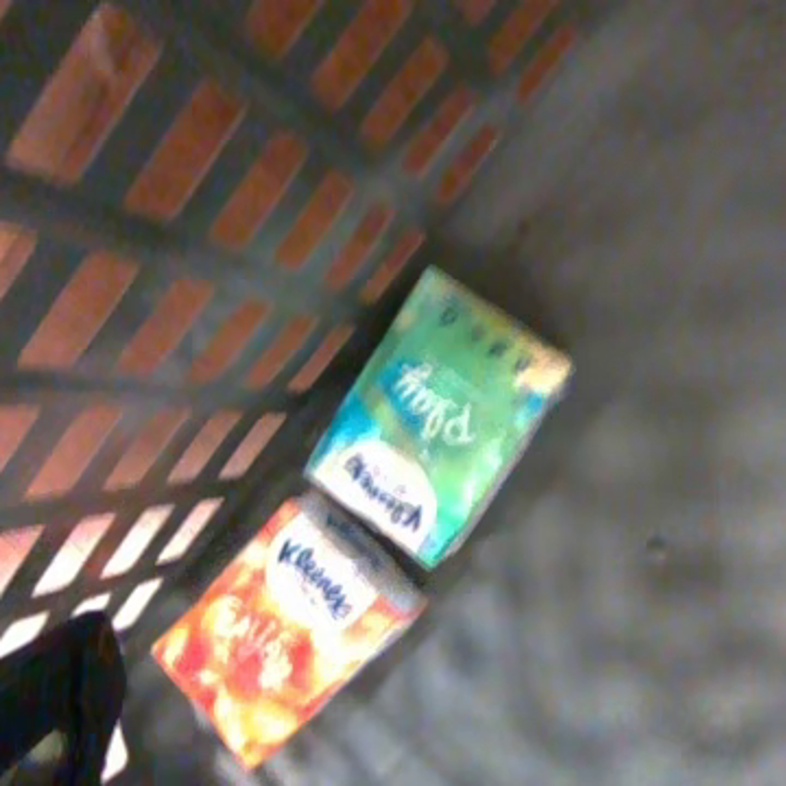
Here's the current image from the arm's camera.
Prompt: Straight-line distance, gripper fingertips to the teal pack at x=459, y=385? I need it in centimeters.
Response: approx. 11.3 centimetres

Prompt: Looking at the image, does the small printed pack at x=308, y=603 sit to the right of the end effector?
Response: nope

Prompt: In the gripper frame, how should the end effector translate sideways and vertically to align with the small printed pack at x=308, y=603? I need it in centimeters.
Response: 5.0 centimetres left, then 8.1 centimetres down

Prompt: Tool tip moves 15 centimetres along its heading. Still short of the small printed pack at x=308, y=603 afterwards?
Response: nope

